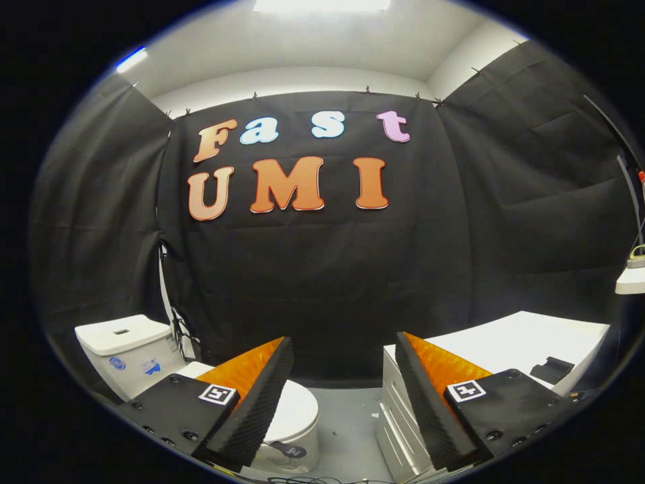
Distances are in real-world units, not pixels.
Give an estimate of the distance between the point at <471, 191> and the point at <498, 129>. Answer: 0.492 meters.
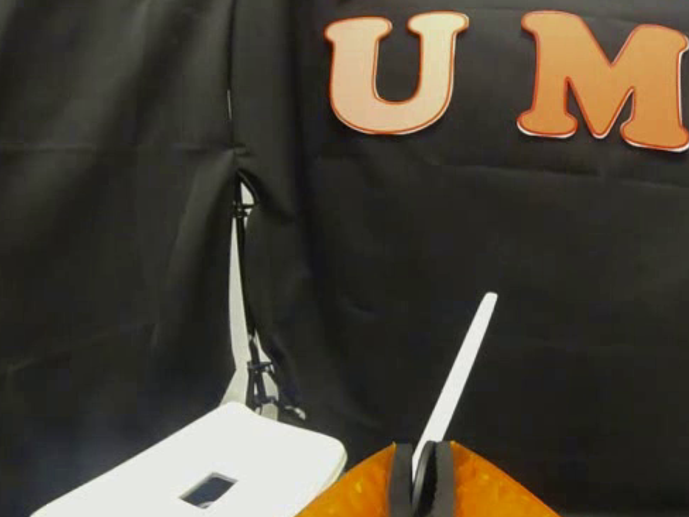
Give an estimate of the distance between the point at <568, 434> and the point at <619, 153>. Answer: 0.853 meters.
